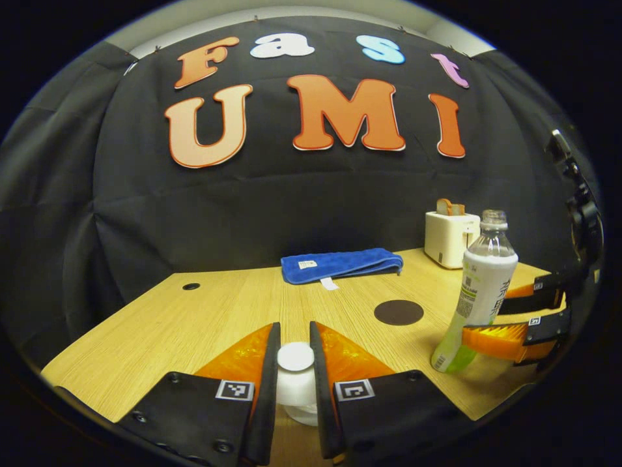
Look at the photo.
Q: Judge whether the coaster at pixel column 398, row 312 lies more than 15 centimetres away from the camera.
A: Yes.
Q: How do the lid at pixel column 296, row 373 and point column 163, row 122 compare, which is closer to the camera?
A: The lid at pixel column 296, row 373.
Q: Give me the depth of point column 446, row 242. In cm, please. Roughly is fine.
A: 50 centimetres.
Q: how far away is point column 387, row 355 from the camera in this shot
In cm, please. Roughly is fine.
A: 23 centimetres.
